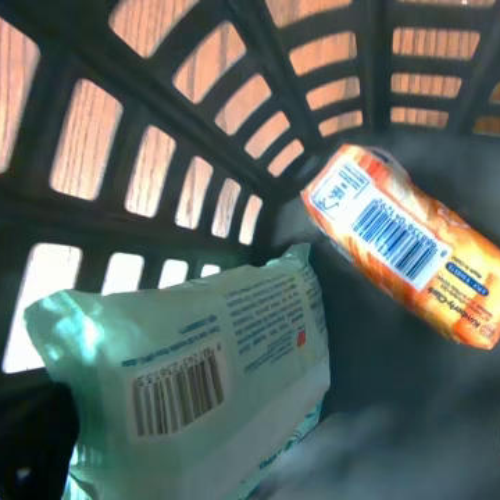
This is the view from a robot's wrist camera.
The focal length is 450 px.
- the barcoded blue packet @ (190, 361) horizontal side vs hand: left
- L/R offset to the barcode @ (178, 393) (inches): left: 1
